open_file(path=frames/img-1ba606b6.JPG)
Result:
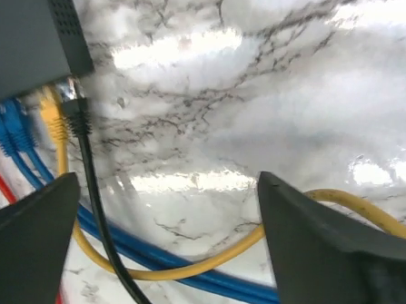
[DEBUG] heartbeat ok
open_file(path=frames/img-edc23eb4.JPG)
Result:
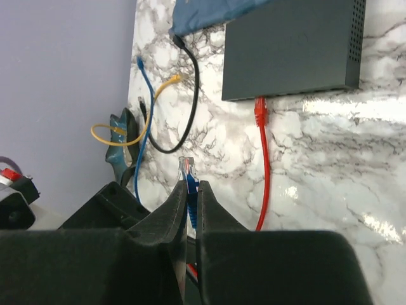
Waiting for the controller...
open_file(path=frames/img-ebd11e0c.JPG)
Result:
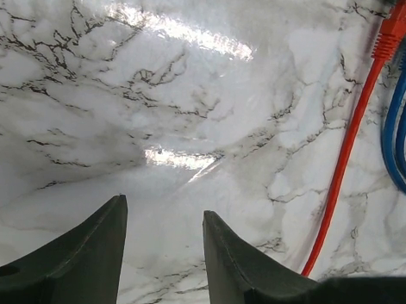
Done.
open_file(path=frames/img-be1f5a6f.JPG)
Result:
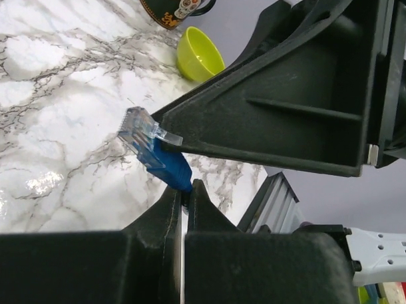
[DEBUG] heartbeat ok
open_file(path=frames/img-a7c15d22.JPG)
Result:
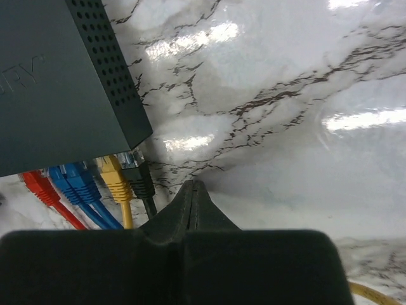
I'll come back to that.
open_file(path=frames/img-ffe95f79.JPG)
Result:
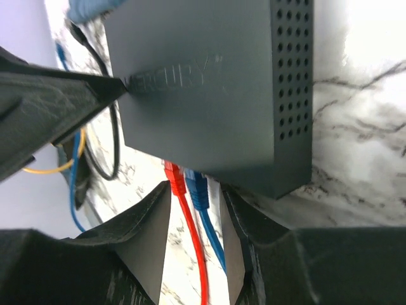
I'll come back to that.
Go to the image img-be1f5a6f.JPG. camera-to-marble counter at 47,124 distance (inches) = 10
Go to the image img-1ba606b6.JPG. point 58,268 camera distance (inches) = 5
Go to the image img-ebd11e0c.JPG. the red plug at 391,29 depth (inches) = 8
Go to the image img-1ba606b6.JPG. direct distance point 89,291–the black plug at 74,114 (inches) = 5
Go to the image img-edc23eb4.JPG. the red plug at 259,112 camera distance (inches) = 11
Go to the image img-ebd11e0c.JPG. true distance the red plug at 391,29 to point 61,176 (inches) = 8
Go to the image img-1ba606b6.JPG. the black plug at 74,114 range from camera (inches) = 8
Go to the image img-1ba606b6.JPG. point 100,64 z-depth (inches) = 8
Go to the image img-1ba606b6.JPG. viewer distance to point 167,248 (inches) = 9
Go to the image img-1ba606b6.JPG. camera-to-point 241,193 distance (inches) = 8
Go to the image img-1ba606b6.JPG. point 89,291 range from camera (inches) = 10
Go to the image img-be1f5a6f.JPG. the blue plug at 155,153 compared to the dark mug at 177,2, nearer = blue plug
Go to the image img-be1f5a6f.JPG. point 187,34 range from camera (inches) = 18
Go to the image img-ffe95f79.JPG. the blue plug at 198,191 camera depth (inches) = 6
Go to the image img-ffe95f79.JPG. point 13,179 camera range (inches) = 23
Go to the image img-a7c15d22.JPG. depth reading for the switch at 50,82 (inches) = 5
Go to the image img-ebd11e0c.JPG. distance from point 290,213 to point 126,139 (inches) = 5
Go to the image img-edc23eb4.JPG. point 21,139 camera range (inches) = 24
